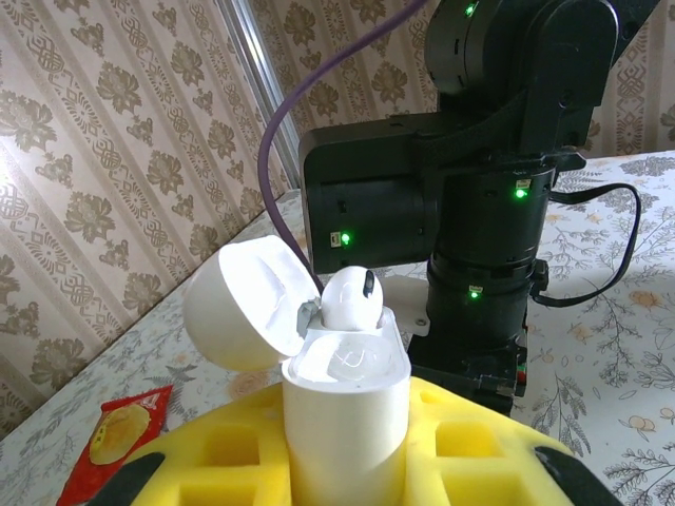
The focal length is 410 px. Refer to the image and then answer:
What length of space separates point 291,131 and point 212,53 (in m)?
0.208

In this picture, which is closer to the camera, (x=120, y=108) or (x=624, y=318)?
(x=624, y=318)

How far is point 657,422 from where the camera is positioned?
0.870 feet

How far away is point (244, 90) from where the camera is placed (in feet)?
2.637

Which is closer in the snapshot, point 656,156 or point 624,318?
point 624,318

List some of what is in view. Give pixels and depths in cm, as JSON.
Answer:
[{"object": "seated earbud", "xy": [352, 299], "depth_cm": 9.3}]

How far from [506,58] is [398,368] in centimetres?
14.2

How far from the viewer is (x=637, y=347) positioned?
0.314m

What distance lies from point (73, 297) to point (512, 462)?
2.035 ft

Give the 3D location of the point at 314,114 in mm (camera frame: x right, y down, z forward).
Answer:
(-53, -279, 823)

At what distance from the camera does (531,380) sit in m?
0.319

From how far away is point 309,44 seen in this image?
0.748m

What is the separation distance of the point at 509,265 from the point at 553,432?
0.493ft

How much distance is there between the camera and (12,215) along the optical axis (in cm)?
48.9

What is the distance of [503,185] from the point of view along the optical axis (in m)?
0.186

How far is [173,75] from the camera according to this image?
67.3 centimetres

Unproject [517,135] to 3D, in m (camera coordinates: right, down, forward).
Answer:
(0.071, -0.048, 0.165)

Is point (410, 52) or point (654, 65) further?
point (410, 52)
